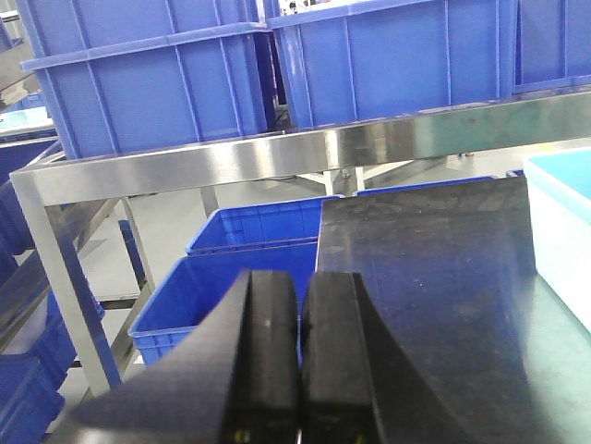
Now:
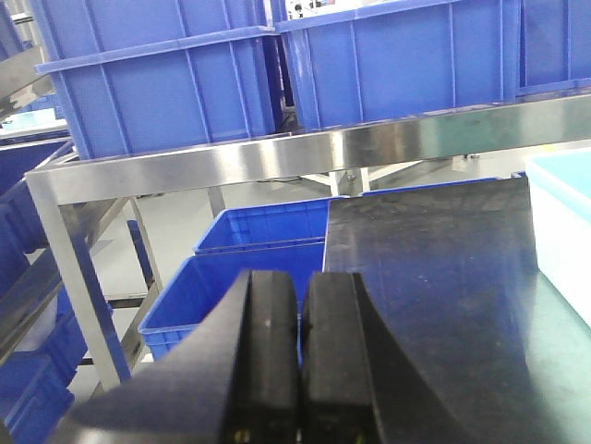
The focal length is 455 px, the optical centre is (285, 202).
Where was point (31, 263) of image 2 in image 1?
[20, 264]
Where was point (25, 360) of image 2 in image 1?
[13, 363]
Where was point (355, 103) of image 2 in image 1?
[349, 101]
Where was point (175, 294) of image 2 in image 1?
[167, 296]
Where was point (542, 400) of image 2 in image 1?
[543, 412]
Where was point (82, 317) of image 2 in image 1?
[70, 321]
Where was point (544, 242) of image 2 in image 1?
[543, 245]
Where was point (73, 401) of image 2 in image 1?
[63, 405]
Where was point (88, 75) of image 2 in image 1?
[74, 72]
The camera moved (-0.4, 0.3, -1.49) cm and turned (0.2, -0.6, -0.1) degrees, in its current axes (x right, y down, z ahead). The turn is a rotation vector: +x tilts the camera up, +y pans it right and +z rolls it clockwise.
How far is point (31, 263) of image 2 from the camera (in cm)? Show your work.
Same point in image 1: (20, 264)
Lens distortion: small
Corrected for the turn = (20, 264) rotated by (-0.2, 0.6, 0.1) degrees = (26, 265)
Shift in x = 26 - 31 = -5 px, too small to triangulate
Depth by eye ≈ 112.4 cm
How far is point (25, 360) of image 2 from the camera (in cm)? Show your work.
Same point in image 1: (13, 363)
Lens distortion: small
Corrected for the turn = (13, 363) rotated by (-0.2, 0.6, 0.1) degrees = (19, 363)
Shift in x = 19 - 25 = -6 px, too small to triangulate
Depth by eye ≈ 118.1 cm
